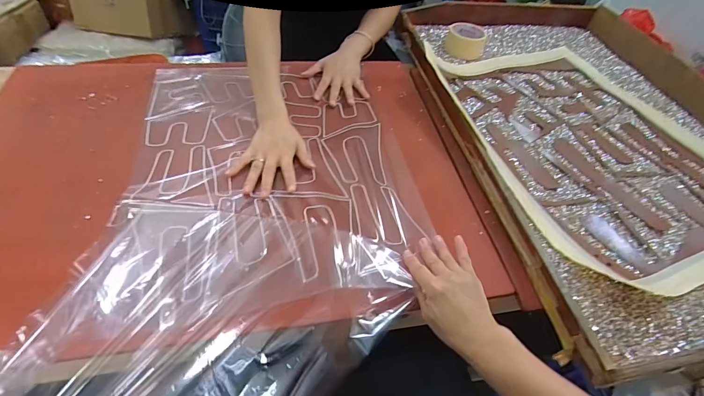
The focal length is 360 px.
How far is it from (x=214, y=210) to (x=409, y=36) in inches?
26.00

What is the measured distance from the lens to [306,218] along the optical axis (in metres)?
0.51

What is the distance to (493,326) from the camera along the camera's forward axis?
39.4 cm

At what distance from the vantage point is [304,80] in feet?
2.57

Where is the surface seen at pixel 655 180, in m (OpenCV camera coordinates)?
(0.560, -0.032, 0.673)

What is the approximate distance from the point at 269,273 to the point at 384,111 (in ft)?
1.42

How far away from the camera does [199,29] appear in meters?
1.85

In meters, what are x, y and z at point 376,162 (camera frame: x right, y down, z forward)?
(0.042, -0.061, 0.619)

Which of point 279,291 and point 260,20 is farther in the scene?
point 260,20

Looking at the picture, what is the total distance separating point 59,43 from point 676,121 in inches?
87.50

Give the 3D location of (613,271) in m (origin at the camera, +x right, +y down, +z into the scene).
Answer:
(0.364, 0.103, 0.507)

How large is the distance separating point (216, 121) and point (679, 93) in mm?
1219

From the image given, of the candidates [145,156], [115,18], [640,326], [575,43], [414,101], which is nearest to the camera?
[640,326]

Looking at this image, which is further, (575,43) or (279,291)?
(575,43)

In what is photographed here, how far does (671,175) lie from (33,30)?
231.7 centimetres

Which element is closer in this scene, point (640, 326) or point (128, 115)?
point (640, 326)

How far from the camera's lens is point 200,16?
1.80 metres

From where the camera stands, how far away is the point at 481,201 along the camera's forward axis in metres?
0.60

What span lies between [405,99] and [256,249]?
1.530 feet

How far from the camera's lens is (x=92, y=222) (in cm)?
50.9

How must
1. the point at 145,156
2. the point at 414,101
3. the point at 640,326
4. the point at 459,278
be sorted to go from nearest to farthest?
the point at 459,278 < the point at 640,326 < the point at 145,156 < the point at 414,101

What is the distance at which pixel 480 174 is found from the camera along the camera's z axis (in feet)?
2.04

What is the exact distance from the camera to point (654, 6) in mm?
1102
